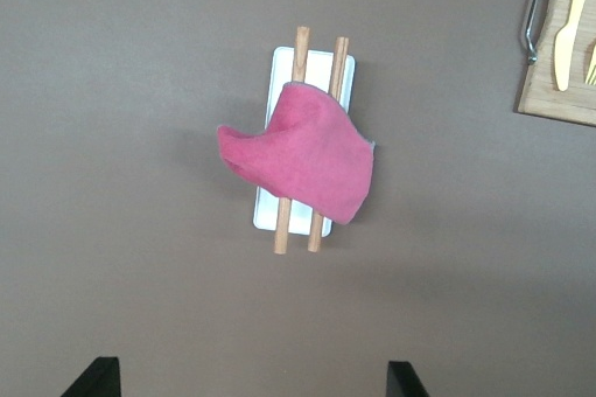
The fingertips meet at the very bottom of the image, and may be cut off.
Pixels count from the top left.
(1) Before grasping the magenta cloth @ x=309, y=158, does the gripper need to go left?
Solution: no
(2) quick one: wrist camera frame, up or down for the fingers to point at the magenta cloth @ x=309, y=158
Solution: Up, in its own frame.
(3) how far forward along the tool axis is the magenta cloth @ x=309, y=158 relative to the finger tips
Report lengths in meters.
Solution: 0.322 meters more.
